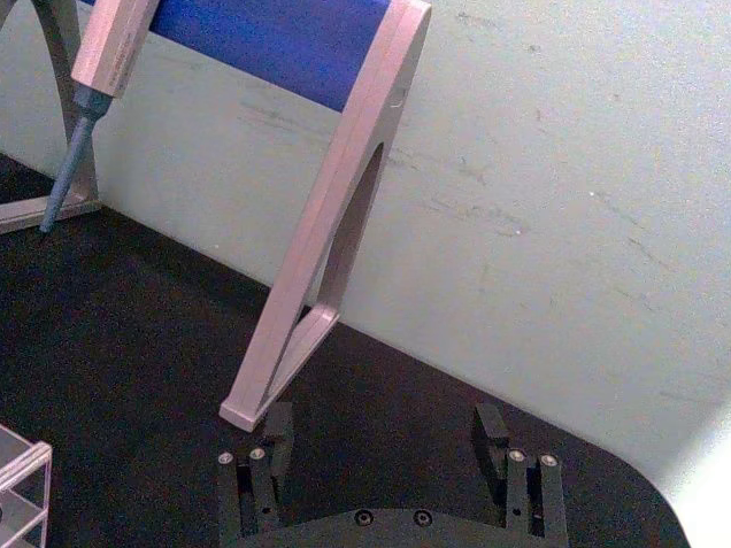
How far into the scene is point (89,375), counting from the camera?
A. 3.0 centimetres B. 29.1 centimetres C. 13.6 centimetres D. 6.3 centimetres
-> B
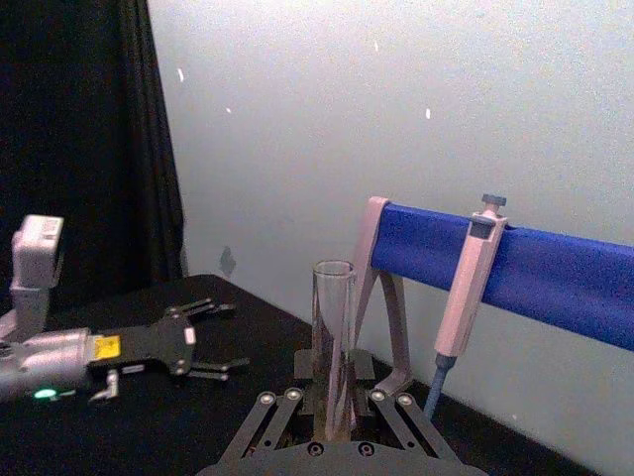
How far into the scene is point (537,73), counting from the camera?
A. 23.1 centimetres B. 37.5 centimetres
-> B
